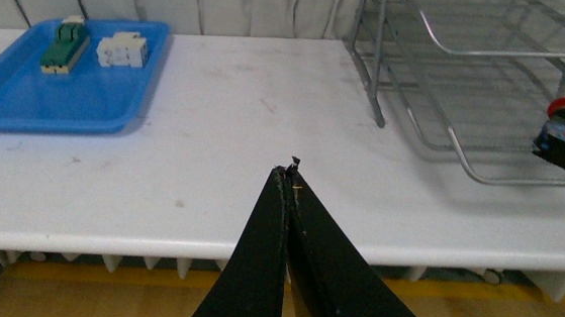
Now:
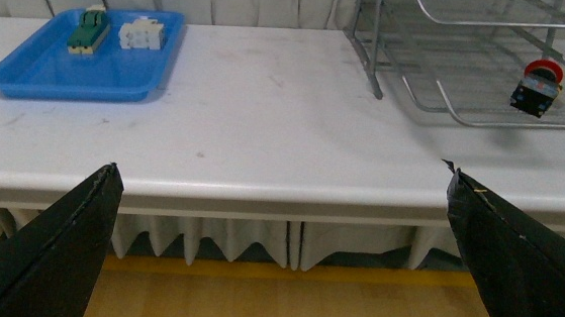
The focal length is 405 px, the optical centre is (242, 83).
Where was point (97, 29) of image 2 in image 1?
[73, 45]
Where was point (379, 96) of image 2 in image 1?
[381, 123]
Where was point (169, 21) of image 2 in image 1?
[153, 33]
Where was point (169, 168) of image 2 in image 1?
[143, 221]
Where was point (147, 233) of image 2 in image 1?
hidden
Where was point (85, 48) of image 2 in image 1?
[60, 68]
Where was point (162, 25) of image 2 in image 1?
[144, 40]
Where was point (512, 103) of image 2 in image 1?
[535, 151]
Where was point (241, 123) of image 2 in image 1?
[227, 161]
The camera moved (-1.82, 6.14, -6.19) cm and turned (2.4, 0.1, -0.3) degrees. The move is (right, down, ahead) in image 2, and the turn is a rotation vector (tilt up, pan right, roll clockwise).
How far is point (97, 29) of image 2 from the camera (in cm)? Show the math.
In image 1: (73, 45)
Lens distortion: small
With the camera's turn undone = (73, 45) rotated by (-2.4, -0.1, 0.3) degrees = (73, 61)
Shift in y = 61 − 29 = 32 px
Pixels from centre = 61 − 83 = -22 px
Depth = (focal length × move down − pixels from centre × move ahead) ÷ shift = (405 × 6.14 − (-22) × (-6.19)) ÷ 32 = (2486.7 − 136.18) ÷ 32 = 2350.52 ÷ 32 = 73.5 cm
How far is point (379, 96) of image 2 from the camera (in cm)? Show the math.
In image 1: (381, 123)
Lens distortion: small
With the camera's turn undone = (381, 123) rotated by (-2.4, -0.1, 0.3) degrees = (381, 141)
Shift in y = 141 − 96 = 45 px
Pixels from centre = 141 − 83 = 58 px
Depth = (focal length × move down − pixels from centre × move ahead) ÷ shift = (405 × 6.14 − 58 × (-6.19)) ÷ 45 = (2486.7 − (-359.02)) ÷ 45 = 2845.72 ÷ 45 = 63.2 cm
